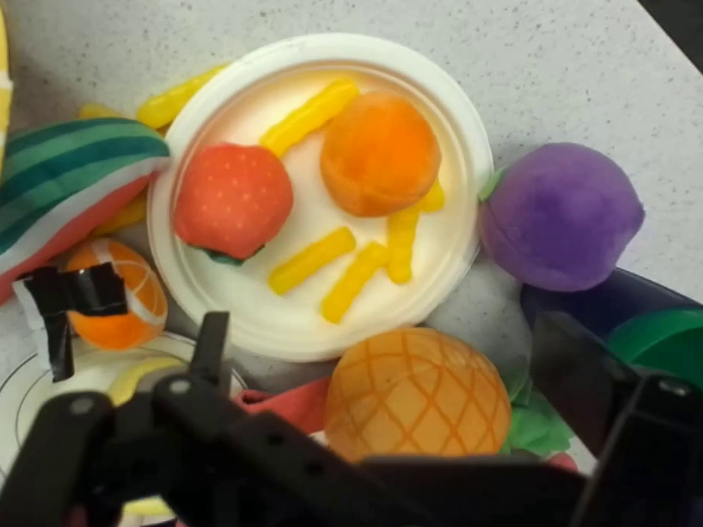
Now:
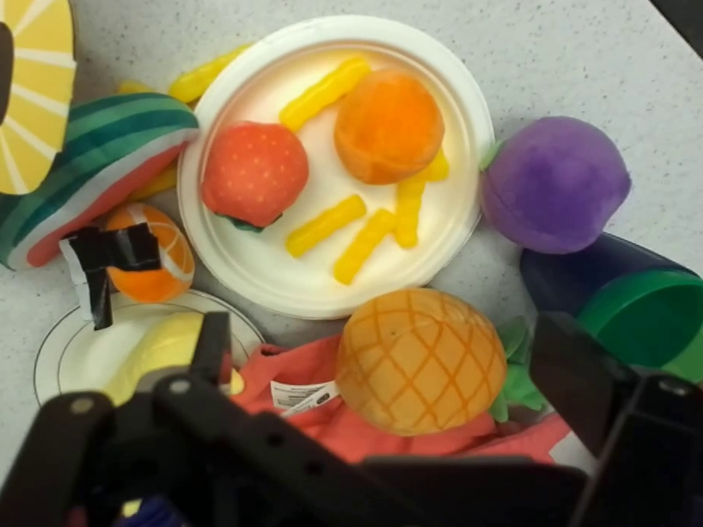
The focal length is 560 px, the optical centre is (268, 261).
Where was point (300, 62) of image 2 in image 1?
[282, 83]
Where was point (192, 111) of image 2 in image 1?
[162, 137]
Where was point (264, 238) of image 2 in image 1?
[244, 272]
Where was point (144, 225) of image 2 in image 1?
[109, 265]
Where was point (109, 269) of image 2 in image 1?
[69, 314]
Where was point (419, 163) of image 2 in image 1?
[413, 194]
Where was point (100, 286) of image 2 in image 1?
[60, 332]
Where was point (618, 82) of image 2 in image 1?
[622, 106]
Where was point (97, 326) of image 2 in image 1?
[56, 377]
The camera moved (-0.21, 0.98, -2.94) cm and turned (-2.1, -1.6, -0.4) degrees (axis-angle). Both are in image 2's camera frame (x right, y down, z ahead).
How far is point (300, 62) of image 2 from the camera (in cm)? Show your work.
Match in image 1: (282, 83)
Lens distortion: small
Without the rotation = (282, 83) rotated by (2.1, 1.6, 0.4) degrees = (299, 60)
Parallax in y = 60 - 62 = -2 px, too small to triangulate
Depth: about 28.3 cm
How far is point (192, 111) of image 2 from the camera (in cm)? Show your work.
Match in image 1: (162, 137)
Lens distortion: small
Without the rotation = (162, 137) rotated by (2.1, 1.6, 0.4) degrees = (178, 115)
Parallax in x = 178 - 192 = -14 px
Pixels from centre = 178 - 268 = -90 px
Depth = (focal length * move right - pixels from centre * move ahead) / parallax = (560 * (-0.21) - (-90) * (-2.94)) / (-14) = (-117.6 - 264.6) / (-14) = -382.2 / (-14) = 27.3 cm
